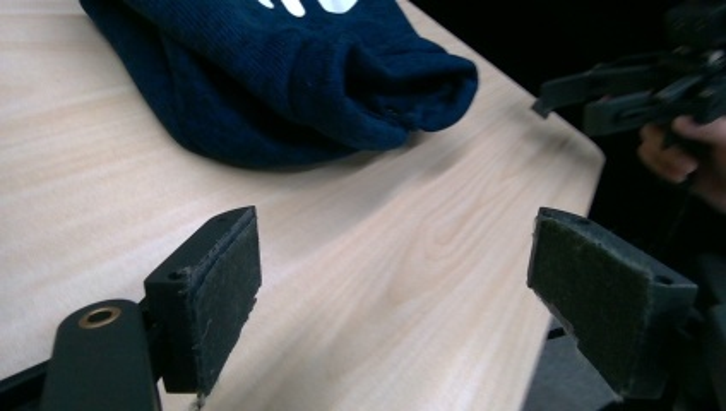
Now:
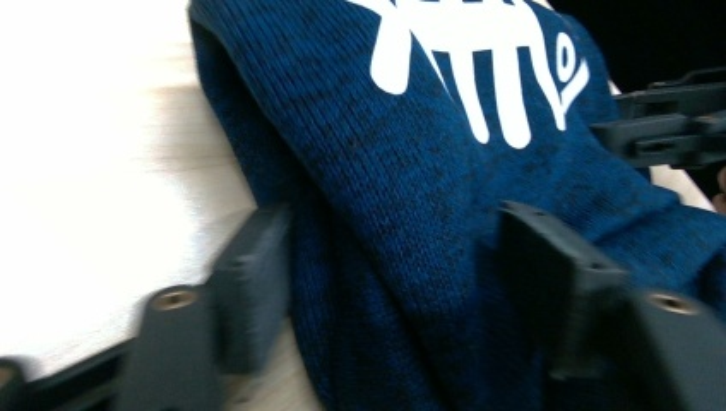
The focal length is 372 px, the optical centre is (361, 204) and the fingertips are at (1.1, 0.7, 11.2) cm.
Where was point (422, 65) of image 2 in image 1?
out of view
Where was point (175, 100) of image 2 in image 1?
[58, 20]
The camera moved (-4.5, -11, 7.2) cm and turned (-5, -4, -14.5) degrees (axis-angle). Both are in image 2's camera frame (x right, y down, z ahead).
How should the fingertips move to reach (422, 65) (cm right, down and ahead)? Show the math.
Same point in image 1: out of view, so can't triangulate
Depth by eye ≈ 8.0 cm
Right of the camera = (x - centre x) × depth / focal length = (422 - 361) × 8.0 / 372 = 1.3 cm
Down from the camera = (y - centre y) × depth / focal length = (65 - 204) × 8.0 / 372 = -3.0 cm
Offset = (right, down, depth) - fingertips = (1.3, -3.0, 8.0) - (1.1, 0.7, 11.2) = (0.2, -3.7, -3.2) cm
Between the fingers? no
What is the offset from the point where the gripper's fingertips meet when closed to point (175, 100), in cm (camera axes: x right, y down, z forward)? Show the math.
Same point in image 1: (58, 20)
Lens distortion: small
Corrected for the turn = (58, 20) rotated by (5, 4, 14.5) degrees = (142, -81)
Shift in y = -81 - 100 = -181 px
Pixels from centre = -81 - 204 = -285 px
Depth = (focal length × move down - pixels from centre × move ahead) / shift = (372 × (-11) - (-285) × 7.2) / (-181) = (-4092 - (-2052)) / (-181) = -2040 / (-181) = 11.3 cm
Right of the camera = (x - centre x) × depth / focal length = (175 - 361) × 11.3 / 372 = -5.7 cm
Down from the camera = (y - centre y) × depth / focal length = (100 - 204) × 11.3 / 372 = -3.2 cm
Offset = (right, down, depth) - fingertips = (-5.7, -3.2, 11.3) - (1.1, 0.7, 11.2) = (-6.8, -3.9, 0.1) cm
Between the fingers? no
